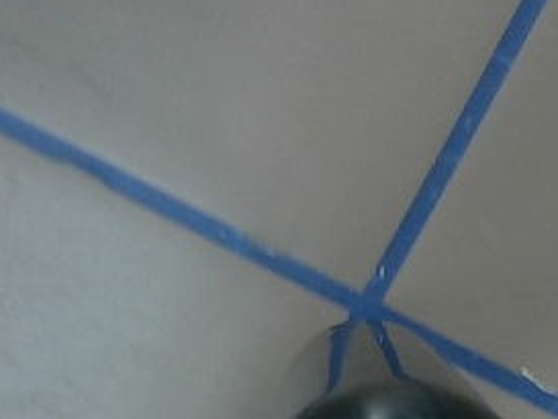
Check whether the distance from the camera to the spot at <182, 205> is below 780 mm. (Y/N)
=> Y.
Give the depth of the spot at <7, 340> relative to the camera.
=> Roughly 416 mm.
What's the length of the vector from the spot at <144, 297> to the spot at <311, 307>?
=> Roughly 72 mm.
